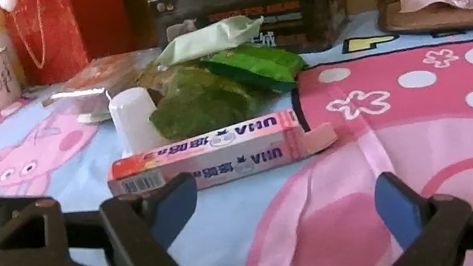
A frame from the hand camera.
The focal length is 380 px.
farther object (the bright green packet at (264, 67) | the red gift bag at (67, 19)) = red gift bag
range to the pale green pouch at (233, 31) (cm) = 28.6
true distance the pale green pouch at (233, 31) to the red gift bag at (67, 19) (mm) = 303
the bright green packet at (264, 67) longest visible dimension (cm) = 6.5
